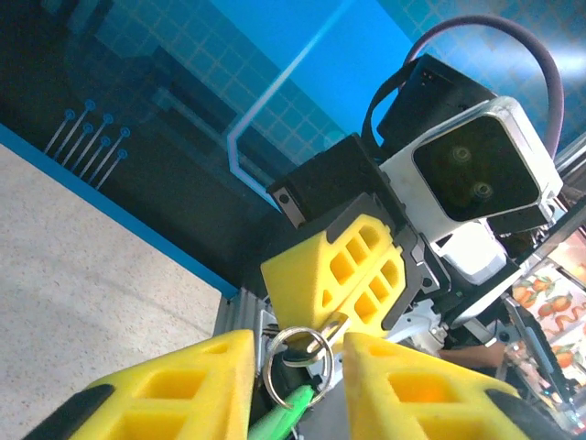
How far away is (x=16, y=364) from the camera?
37.9 cm

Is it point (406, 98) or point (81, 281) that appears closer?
point (406, 98)

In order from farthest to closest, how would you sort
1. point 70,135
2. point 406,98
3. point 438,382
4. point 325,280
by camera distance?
point 70,135 → point 406,98 → point 325,280 → point 438,382

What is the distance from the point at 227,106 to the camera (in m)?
0.65

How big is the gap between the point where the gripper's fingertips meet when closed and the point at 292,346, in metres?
0.03

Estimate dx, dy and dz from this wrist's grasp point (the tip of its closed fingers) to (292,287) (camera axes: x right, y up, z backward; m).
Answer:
(-0.001, 0.009, -0.042)

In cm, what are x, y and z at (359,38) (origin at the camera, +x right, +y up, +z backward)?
(11.6, 31.4, -61.6)

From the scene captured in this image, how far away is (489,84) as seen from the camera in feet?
2.16

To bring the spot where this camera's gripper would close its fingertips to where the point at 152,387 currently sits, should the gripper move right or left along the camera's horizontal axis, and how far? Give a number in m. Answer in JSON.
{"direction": "left", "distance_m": 0.028}

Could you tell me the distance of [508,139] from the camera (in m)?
0.13

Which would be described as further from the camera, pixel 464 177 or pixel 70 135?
pixel 70 135

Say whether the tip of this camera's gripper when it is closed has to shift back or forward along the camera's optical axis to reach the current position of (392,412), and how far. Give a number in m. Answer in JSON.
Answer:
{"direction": "back", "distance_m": 0.036}

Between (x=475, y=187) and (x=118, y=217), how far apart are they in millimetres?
687

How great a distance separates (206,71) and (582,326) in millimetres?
4305

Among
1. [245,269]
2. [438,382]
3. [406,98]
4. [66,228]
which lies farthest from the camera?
[245,269]

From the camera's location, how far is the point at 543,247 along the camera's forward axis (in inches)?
24.09

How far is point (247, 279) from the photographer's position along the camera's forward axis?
0.81 metres

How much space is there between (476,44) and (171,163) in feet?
1.97

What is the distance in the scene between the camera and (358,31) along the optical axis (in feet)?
2.01

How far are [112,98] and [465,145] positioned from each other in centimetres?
66.2

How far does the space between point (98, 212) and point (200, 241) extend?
0.20 m

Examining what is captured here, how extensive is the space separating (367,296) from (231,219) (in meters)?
0.63

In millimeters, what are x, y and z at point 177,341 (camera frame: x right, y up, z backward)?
(-183, -193, -562)

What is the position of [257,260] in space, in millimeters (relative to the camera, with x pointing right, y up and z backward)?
(-78, -91, -789)

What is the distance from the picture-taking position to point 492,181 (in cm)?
14.6

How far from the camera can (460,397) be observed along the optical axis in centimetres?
6.1

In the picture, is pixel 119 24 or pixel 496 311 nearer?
pixel 119 24
